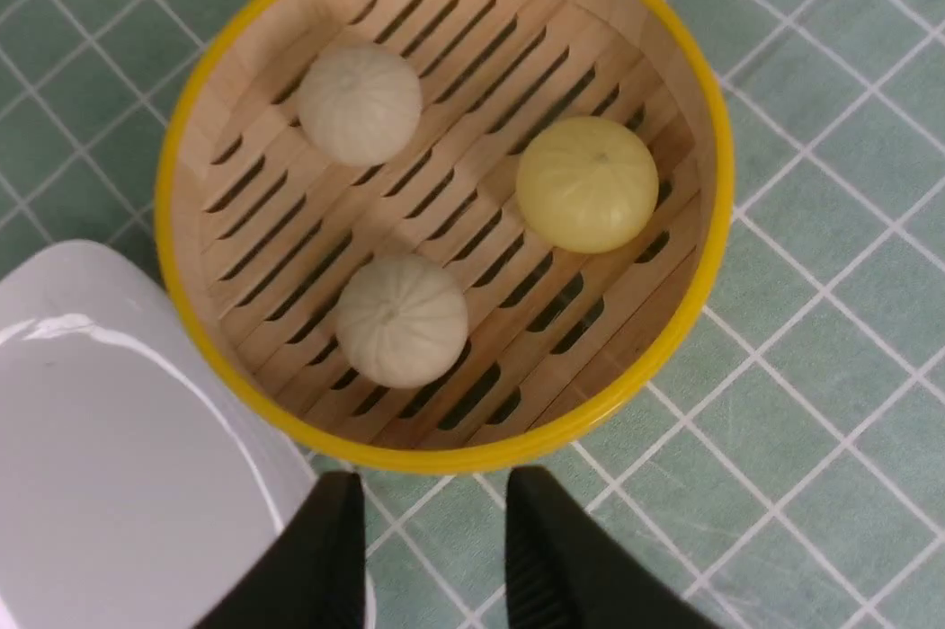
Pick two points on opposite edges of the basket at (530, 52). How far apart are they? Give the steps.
Real size ≈ 21.7 cm
Opposite edges: (156, 227), (728, 227)
Size in the image = 728 − 156 = 572 px
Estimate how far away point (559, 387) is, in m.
0.32
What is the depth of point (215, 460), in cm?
35.7
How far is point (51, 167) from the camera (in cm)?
41.6
